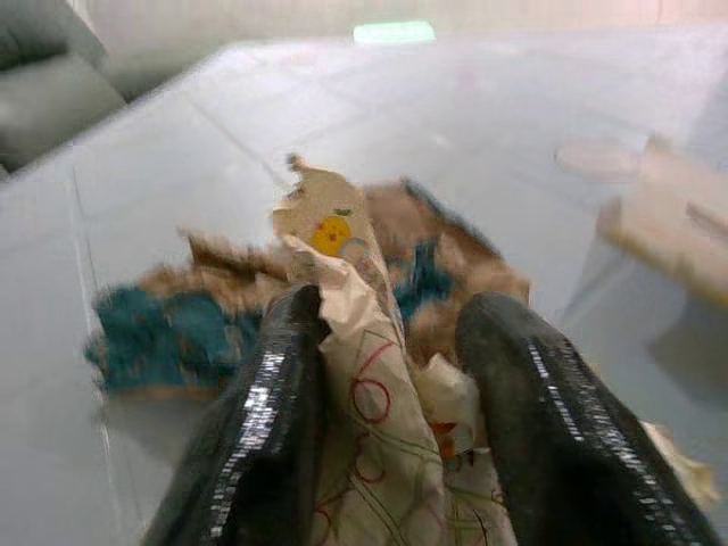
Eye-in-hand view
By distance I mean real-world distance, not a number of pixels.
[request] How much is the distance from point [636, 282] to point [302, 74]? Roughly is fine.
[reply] 44 centimeters
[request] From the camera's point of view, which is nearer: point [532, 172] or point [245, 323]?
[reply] point [245, 323]
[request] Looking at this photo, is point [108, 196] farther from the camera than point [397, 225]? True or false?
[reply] true
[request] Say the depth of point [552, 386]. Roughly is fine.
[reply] 7 centimeters
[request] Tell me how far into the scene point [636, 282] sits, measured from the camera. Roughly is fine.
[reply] 17 centimeters
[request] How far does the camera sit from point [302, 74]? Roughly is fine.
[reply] 50 centimeters
